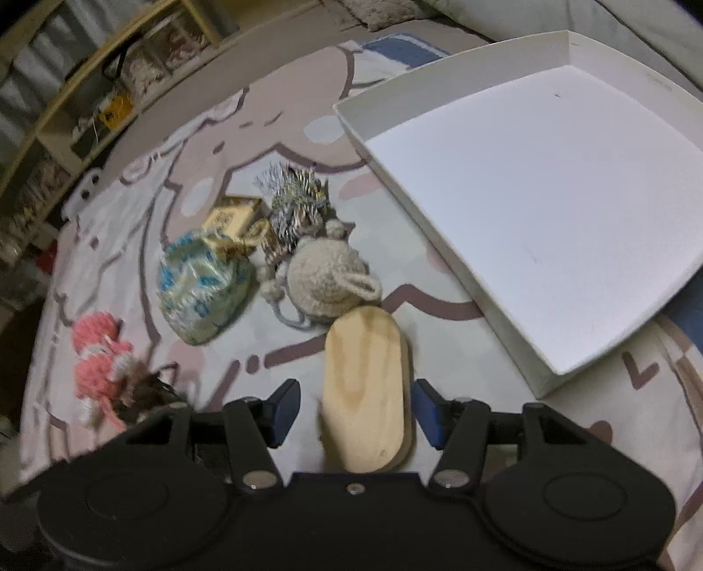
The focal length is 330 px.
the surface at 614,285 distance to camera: 15.3 centimetres
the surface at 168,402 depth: 19.3 centimetres
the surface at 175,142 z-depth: 45.6 centimetres
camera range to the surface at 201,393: 21.8 centimetres
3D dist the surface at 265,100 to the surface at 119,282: 32.8 centimetres
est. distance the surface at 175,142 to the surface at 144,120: 48.4 centimetres
